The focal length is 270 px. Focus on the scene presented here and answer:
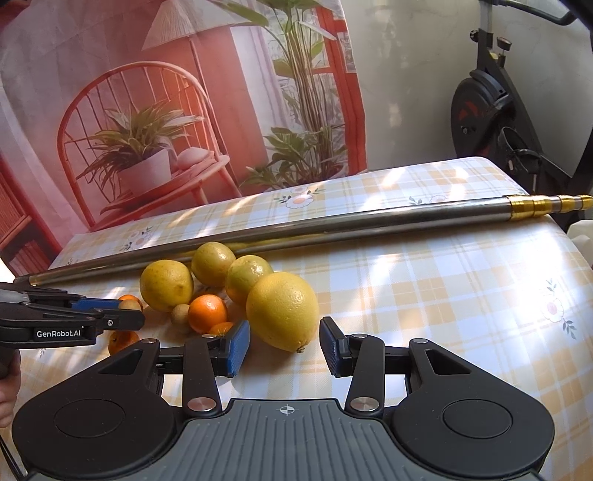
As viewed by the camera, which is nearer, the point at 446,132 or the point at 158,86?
the point at 158,86

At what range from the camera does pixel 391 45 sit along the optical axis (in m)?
0.892

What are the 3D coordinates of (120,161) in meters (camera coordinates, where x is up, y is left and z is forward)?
(0.241, 0.406, 0.570)

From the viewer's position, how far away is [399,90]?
1043 millimetres

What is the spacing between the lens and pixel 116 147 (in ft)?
1.796

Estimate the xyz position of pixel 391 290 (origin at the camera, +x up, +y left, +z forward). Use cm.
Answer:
(-2.8, -9.6, 23.4)

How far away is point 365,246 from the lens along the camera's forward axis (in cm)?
28.1

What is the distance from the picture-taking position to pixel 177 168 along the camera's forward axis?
25.84 inches

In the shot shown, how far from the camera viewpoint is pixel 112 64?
16.73 inches

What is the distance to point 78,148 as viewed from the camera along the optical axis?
1.613 feet

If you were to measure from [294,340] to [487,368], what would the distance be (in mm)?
152

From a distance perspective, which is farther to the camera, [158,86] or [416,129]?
[416,129]

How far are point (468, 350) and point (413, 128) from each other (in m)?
1.321

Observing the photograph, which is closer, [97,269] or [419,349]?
[419,349]

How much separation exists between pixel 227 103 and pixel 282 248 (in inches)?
21.26

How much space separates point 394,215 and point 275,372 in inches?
7.51

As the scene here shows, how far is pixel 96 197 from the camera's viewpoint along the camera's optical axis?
58.5 centimetres

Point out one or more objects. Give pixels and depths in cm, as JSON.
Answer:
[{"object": "large yellow lemon", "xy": [282, 310], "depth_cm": 19.2}]
